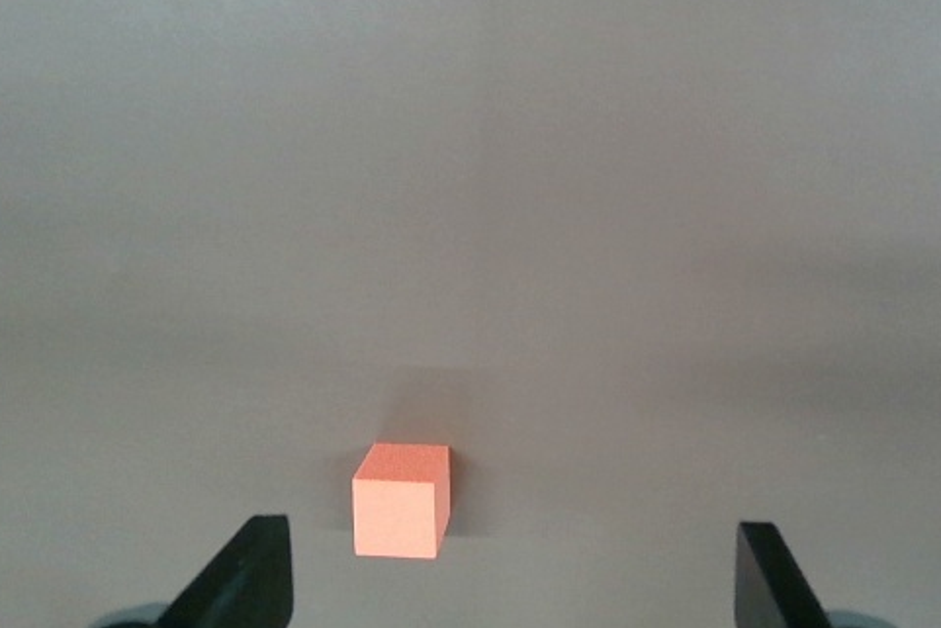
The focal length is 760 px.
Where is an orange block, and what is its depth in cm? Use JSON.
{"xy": [402, 495], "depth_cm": 55.4}
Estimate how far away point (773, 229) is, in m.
0.556
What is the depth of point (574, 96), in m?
0.535
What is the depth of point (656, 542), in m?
0.622
